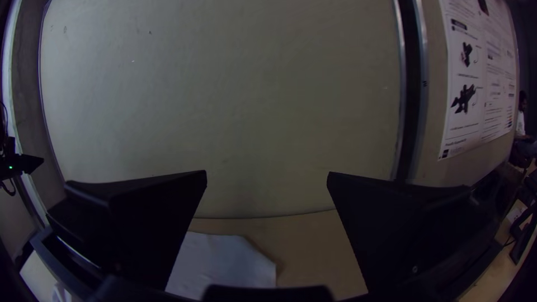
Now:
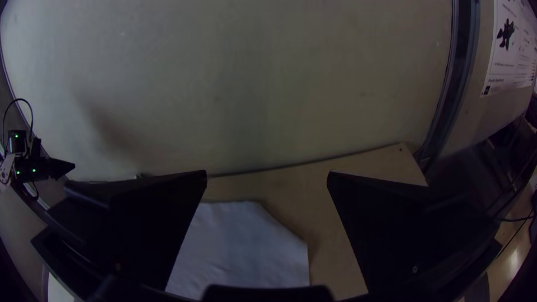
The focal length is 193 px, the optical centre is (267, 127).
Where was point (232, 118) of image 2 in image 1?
[232, 176]
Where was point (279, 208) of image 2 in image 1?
[258, 242]
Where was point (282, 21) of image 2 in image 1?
[271, 117]
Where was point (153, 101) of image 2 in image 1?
[178, 153]
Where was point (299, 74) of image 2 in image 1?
[279, 151]
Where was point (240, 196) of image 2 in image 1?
[230, 232]
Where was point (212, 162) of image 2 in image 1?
[209, 207]
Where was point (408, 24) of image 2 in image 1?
[358, 116]
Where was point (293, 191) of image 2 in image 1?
[269, 232]
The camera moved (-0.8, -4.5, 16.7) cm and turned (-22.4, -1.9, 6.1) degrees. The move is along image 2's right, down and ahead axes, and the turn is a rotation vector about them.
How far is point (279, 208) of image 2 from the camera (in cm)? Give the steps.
Match in image 1: (258, 242)
Lens distortion: too large to triangulate
Estimated depth ≈ 33.5 cm
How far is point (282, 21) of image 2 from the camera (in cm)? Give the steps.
Match in image 1: (271, 117)
Lens distortion: too large to triangulate
Estimated depth ≈ 24.3 cm
